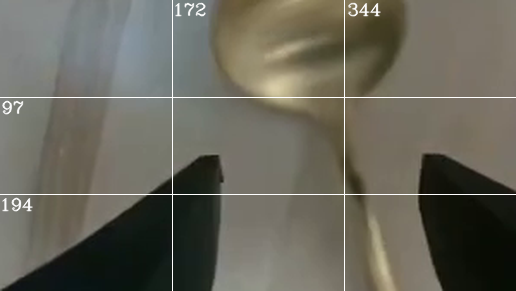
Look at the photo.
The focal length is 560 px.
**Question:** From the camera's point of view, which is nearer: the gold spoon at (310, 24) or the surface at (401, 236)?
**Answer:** the gold spoon at (310, 24)

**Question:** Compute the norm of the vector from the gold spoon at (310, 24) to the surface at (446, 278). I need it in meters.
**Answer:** 0.05 metres

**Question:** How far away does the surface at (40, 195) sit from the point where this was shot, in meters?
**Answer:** 0.13 metres

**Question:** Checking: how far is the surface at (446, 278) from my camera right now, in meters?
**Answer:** 0.10 metres

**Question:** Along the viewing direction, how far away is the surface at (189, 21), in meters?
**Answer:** 0.12 metres

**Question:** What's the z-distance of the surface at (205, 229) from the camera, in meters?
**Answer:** 0.09 metres

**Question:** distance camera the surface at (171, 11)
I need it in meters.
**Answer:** 0.12 metres

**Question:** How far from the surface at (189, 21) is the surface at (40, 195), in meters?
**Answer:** 0.05 metres

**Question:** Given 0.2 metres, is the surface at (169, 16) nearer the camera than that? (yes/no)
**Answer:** yes

